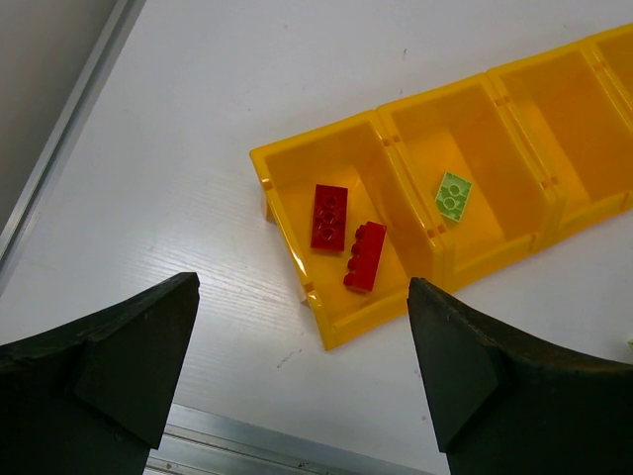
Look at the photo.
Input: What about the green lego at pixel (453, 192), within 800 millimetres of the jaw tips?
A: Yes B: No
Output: A
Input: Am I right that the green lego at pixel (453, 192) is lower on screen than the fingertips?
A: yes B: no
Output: B
